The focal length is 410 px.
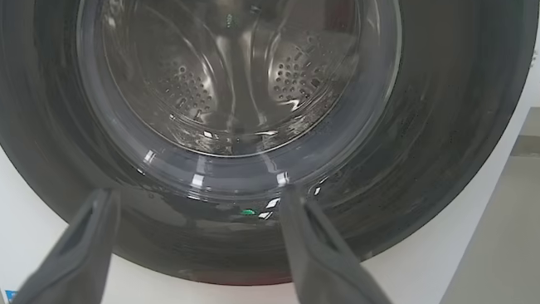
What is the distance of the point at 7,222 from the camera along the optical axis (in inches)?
17.38

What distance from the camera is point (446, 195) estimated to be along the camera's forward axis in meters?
0.415

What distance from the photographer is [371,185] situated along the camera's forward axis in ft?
1.369

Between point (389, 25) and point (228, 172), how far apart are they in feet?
0.720

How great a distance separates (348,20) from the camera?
0.387 meters

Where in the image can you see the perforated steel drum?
[231, 74]

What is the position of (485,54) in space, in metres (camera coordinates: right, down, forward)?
(0.171, -0.078, 0.354)

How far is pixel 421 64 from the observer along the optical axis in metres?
0.367

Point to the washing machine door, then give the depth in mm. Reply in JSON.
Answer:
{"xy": [17, 92], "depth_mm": 339}

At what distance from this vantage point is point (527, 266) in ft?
2.926

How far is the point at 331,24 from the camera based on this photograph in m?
0.391

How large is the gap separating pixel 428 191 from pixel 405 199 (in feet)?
0.071

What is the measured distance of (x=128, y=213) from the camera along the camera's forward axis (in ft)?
1.338

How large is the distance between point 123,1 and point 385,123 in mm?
270

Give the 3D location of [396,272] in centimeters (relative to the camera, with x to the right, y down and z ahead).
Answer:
(14.8, 14.4, 52.5)

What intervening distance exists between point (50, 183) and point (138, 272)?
17.2cm

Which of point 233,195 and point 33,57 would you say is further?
point 233,195
